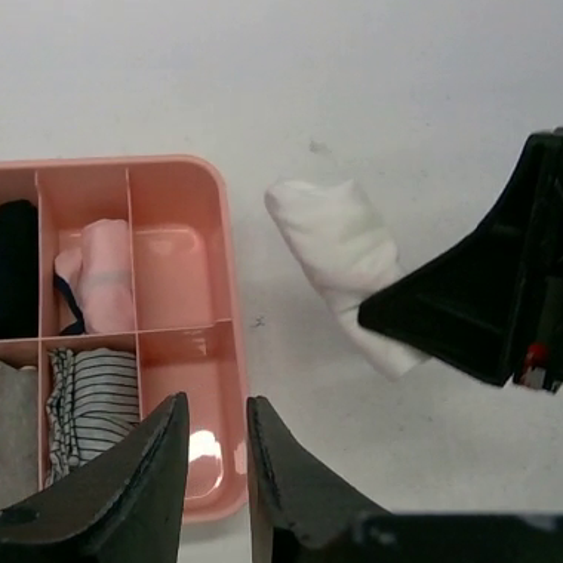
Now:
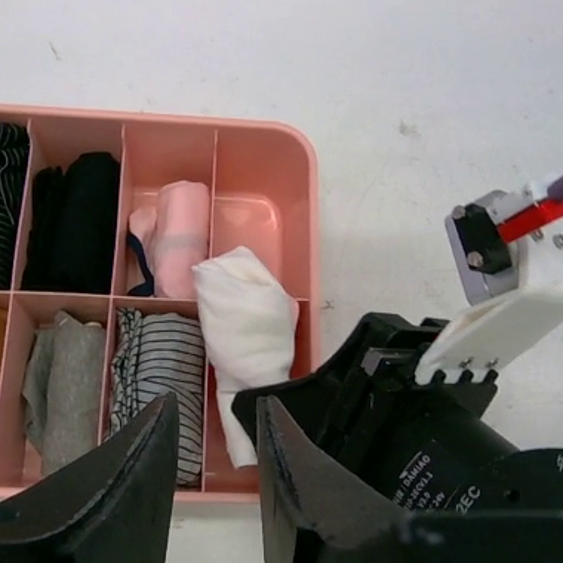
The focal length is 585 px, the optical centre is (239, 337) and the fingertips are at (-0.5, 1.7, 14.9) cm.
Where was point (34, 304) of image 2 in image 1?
out of view
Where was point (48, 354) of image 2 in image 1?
out of view
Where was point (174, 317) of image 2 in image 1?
[104, 352]
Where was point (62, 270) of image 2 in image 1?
out of view
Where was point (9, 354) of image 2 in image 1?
out of view
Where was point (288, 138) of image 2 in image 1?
[196, 168]
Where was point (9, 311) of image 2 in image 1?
out of view
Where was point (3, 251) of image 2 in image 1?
out of view
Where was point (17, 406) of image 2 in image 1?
out of view
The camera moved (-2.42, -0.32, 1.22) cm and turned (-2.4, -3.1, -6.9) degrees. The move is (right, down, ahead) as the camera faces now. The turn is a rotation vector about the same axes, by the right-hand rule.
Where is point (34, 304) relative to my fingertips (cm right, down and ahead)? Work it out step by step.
Match in image 1: out of view, so can't triangulate
Depth by eye ≈ 35.1 cm
Right of the camera = (x − centre x) × depth / focal length = (34 − 239) × 35.1 / 585 = -12.3 cm
Down from the camera = (y − centre y) × depth / focal length = (304 − 337) × 35.1 / 585 = -2.0 cm
From the fingertips = (right, down, depth) − fingertips = (-12.3, -2.0, 35.1) − (-0.5, 1.7, 14.9) = (-11.8, -3.7, 20.2) cm
Between the fingers? no
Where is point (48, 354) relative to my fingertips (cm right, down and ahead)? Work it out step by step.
Match in image 1: out of view, so can't triangulate
Depth by eye ≈ 35.9 cm
Right of the camera = (x − centre x) × depth / focal length = (48 − 239) × 35.9 / 585 = -11.7 cm
Down from the camera = (y − centre y) × depth / focal length = (354 − 337) × 35.9 / 585 = 1.0 cm
From the fingertips = (right, down, depth) − fingertips = (-11.7, 1.0, 35.9) − (-0.5, 1.7, 14.9) = (-11.2, -0.7, 21.0) cm
Between the fingers? no
